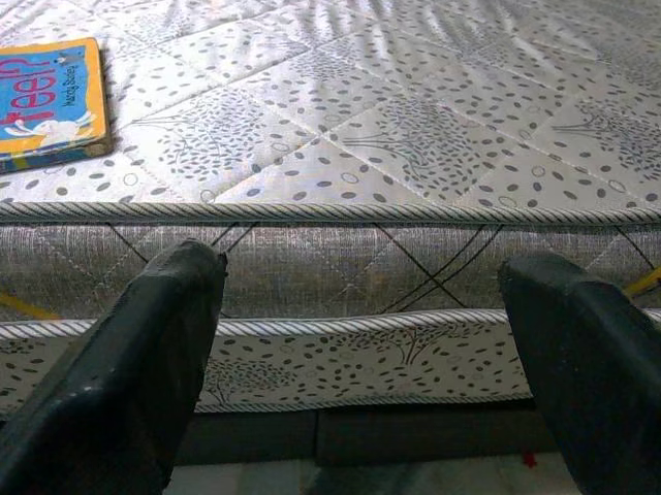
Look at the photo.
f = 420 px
Q: Say the depth of the surface at (234, 125).
A: approximately 29.0 centimeters
Q: Say the depth of the book at (46, 98).
A: approximately 29.3 centimeters
Q: Say the depth of the surface at (115, 310).
A: approximately 6.6 centimeters
Q: Say the depth of the surface at (283, 396).
A: approximately 33.9 centimeters
Q: Say the depth of the surface at (464, 200).
A: approximately 25.3 centimeters
